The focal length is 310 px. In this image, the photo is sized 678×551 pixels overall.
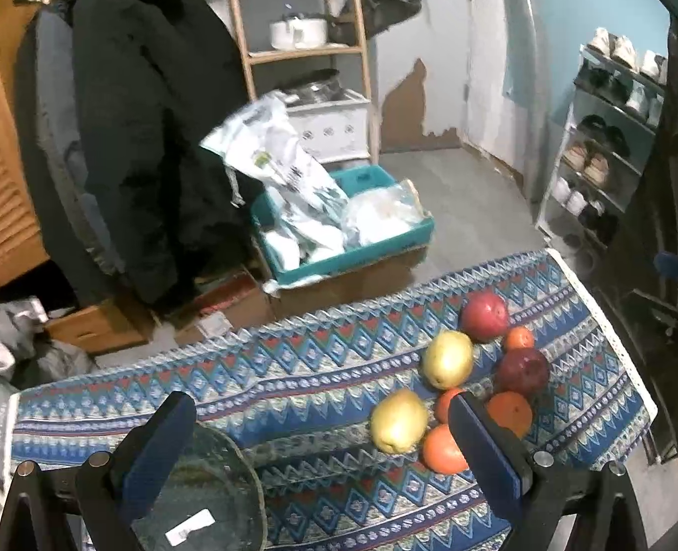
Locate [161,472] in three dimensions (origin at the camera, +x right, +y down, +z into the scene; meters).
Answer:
(-0.054, 0.059, 0.067)

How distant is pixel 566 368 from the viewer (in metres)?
0.369

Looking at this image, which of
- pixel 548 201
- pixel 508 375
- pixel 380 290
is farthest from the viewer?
pixel 548 201

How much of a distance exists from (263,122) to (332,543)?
0.678 meters

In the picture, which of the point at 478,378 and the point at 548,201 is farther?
the point at 548,201

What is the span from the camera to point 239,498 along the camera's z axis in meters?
0.268

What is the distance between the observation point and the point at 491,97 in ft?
4.626

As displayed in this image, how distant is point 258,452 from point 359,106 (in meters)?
0.748

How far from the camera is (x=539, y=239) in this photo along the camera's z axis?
115.4cm

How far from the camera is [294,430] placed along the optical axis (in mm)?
319

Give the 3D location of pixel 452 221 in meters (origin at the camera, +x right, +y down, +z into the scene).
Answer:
(0.481, -0.234, 1.223)

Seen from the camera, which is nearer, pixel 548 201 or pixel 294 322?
pixel 294 322

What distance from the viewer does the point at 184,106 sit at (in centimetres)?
44.5

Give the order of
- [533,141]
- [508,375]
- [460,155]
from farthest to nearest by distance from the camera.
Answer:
[460,155], [533,141], [508,375]

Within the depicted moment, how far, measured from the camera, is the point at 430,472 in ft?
0.972

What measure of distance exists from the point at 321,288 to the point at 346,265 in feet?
0.235

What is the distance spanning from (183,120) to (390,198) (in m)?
0.436

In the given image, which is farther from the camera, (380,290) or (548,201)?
(548,201)

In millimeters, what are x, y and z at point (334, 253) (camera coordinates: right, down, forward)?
(-10, -44, 614)

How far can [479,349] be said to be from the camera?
16.30 inches

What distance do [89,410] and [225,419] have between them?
0.817 feet

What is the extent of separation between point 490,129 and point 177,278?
1.814 m

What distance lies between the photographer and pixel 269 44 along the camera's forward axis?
0.668 meters
